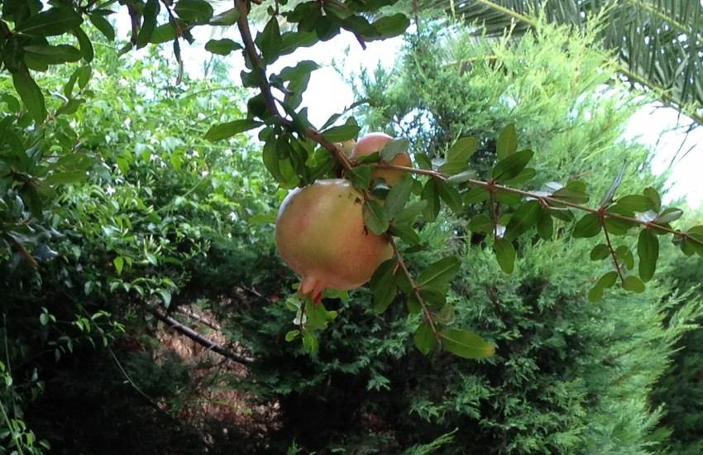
Taking depth into account, the glossy leaf at (x=51, y=22) and the shaded leaf at (x=466, y=343) are 401 mm apart.
In camera coordinates, the glossy leaf at (x=51, y=22) has a depth of 883 mm.
Tip to tip, the tree branch at (x=414, y=287) measures about 89 mm.
